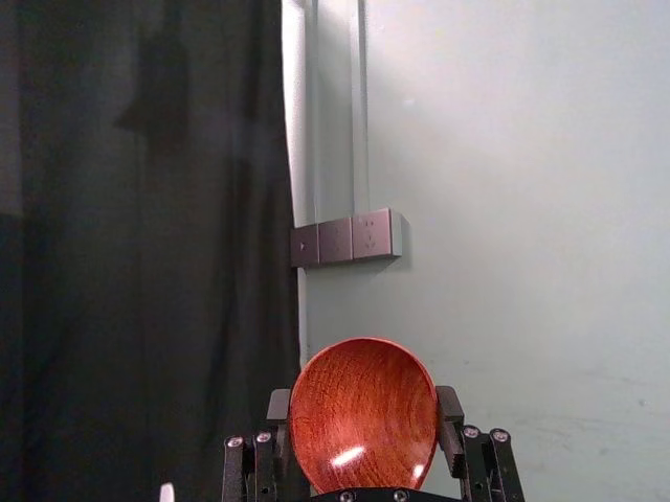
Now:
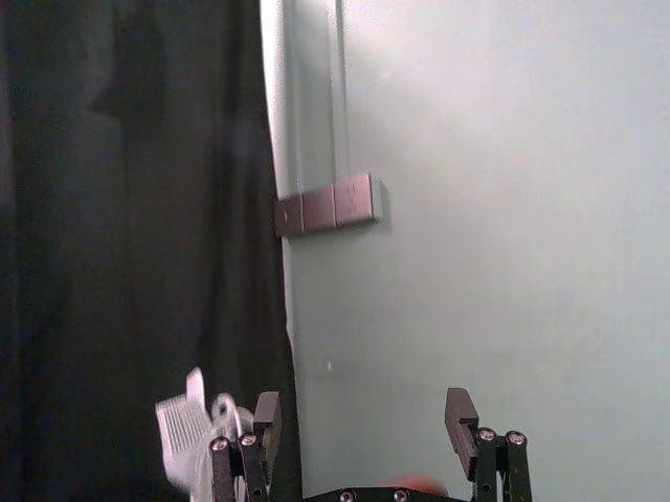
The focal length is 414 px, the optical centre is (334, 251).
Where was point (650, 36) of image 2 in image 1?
out of view
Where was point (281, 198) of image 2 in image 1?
[297, 226]
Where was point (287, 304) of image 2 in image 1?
[300, 337]
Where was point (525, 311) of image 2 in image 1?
[555, 369]
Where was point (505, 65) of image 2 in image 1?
[540, 96]
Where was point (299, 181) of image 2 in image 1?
[317, 213]
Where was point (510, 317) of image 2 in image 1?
[538, 374]
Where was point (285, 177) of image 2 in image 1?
[302, 205]
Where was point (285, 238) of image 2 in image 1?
[301, 270]
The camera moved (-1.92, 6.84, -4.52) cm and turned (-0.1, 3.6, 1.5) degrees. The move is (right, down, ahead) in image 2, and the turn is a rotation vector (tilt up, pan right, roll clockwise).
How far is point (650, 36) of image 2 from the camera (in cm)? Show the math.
Match in image 1: out of view, so can't triangulate
Estimated depth ≈ 59.3 cm
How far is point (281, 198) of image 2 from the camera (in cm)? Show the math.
Match in image 1: (297, 226)
Lens distortion: small
With the camera's turn undone = (297, 226) rotated by (0.1, -3.6, -1.5) degrees = (270, 226)
Shift in y = 226 - 198 = 28 px
Pixels from centre = 226 - 251 = -25 px
Depth = (focal length · move down - pixels from centre · move ahead) / shift = (414 · 6.84 - (-25) · (-4.52)) / 28 = (2831.76 - 113) / 28 = 2718.76 / 28 = 97.1 cm
